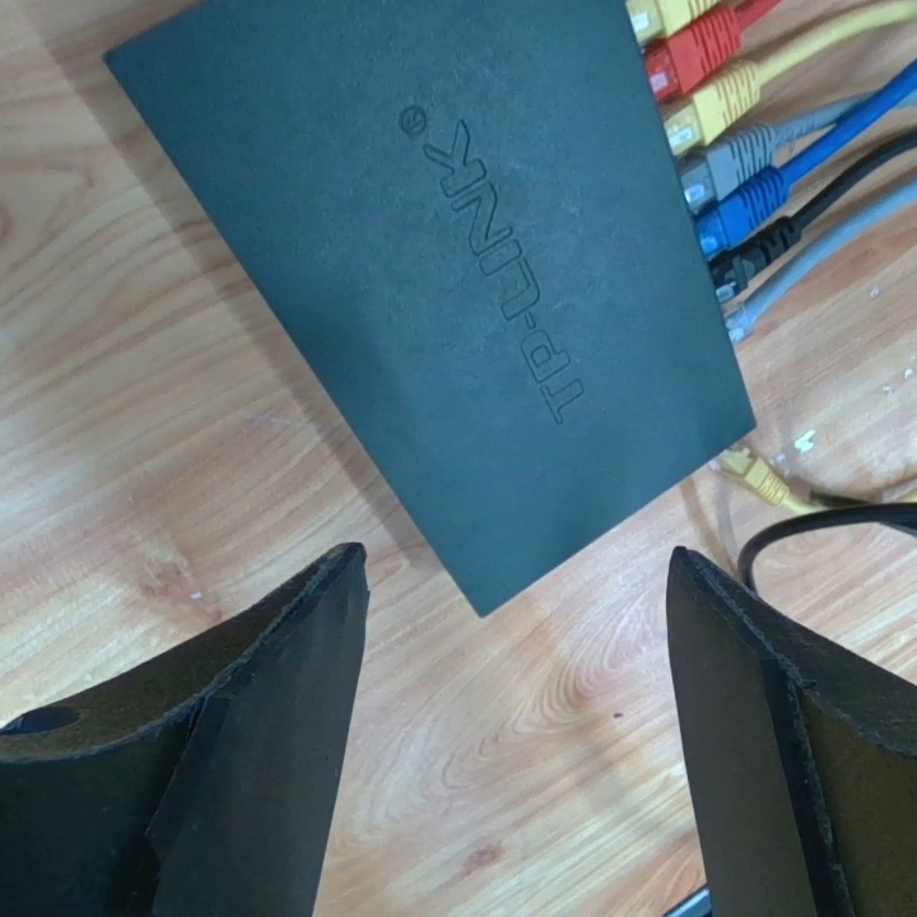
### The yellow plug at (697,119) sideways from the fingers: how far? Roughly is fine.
right 0.04m

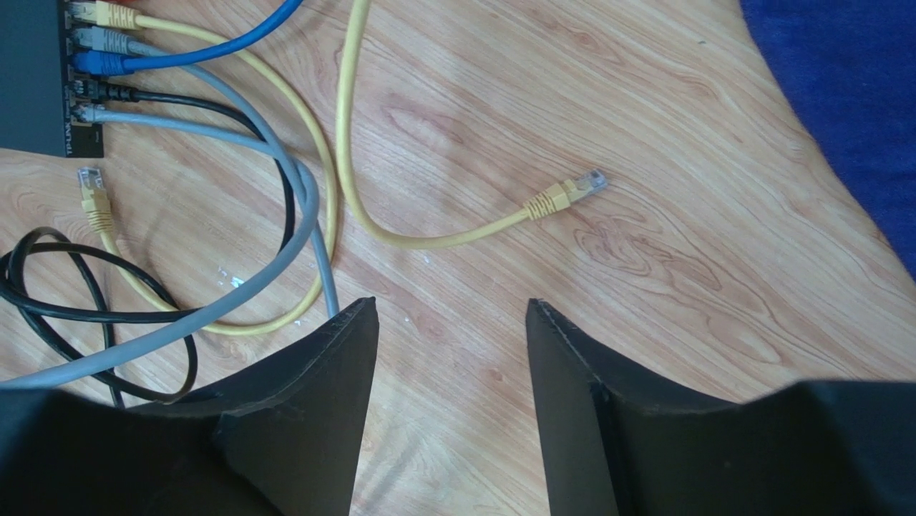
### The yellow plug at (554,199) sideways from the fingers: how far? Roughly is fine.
right 0.05m

